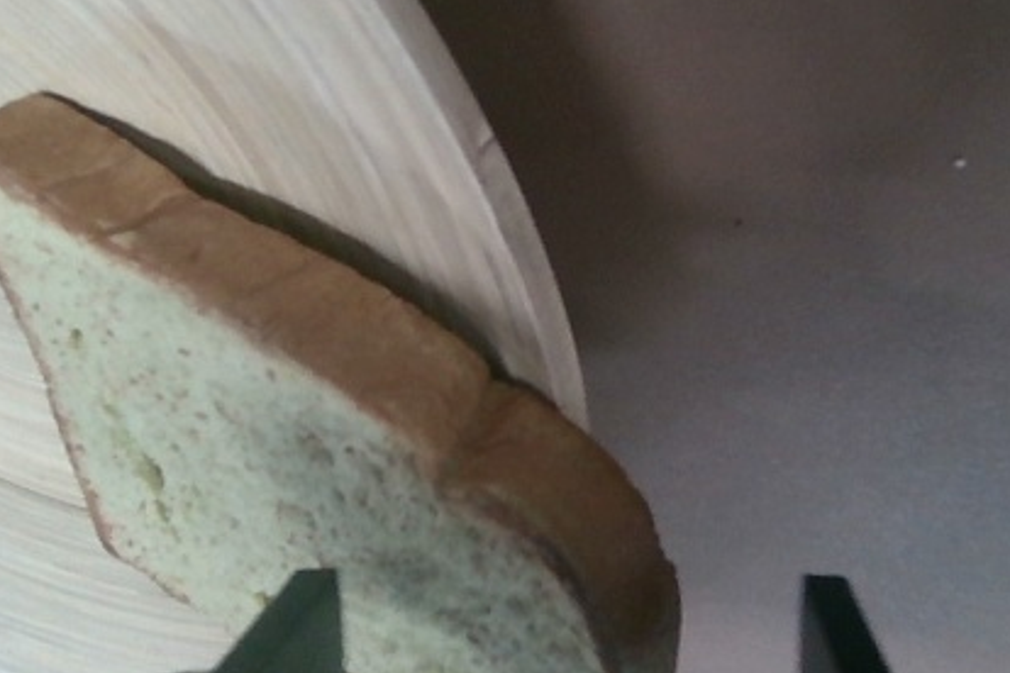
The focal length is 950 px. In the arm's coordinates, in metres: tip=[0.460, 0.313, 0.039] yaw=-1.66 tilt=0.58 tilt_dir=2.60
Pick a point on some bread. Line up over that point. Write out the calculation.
Bread: at (269, 420)
Where the gripper would land: (578, 610)
Error right in the image ≈ -0.046 m
Error up in the image ≈ 0.041 m
Image right, in the arm's axes = (cos(yaw), sin(yaw)) = (cos(-1.66), sin(-1.66)) = (-0.089, -0.996)
Image up, in the arm's axes = (-sin(yaw), cos(yaw)) = (0.996, -0.089)
Move = error right × image right + error up × image up = -0.046 × (-0.089, -0.996) + 0.041 × (0.996, -0.089) = (0.045, 0.042) m
Goal = tip + move = (0.460, 0.313) + (0.045, 0.042) = (0.505, 0.355) m
Distance to move = √(0.045² + 0.042²) = 0.062 m
Already lined up (within 0.02 m)? 0.062 ≥ 0.02, so no
